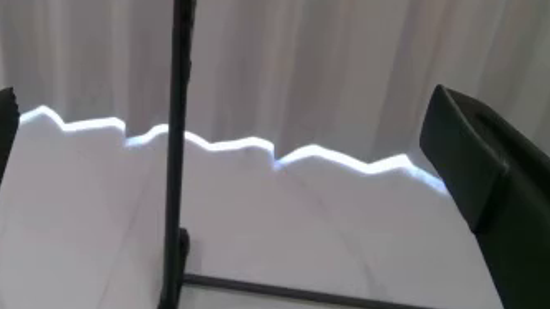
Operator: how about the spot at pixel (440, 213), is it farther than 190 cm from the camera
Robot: no
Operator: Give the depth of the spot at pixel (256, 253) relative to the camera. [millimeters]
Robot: approx. 1176 mm
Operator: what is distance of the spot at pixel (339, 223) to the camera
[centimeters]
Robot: approx. 130.1 cm
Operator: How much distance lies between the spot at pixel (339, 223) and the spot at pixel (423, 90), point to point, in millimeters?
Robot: approx. 409 mm
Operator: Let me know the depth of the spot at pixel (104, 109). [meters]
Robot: approx. 1.450 m
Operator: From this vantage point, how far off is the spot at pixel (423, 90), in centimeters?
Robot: approx. 142.0 cm
